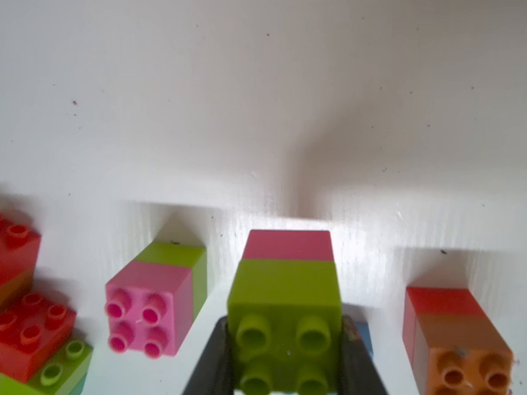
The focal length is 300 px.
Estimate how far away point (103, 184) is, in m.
0.157
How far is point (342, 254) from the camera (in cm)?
15.6
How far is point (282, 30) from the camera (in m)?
0.134
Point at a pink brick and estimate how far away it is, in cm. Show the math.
Location: (288, 244)
Opposite edges: (245, 244), (332, 246)
Apparent span = sqrt((332 - 245)**2 + (246 - 244)**2) = 87 px
True span ~ 3.2 cm
Depth = focal length * true span / apparent span = 300 * 3.2 / 87 = 11.0 cm
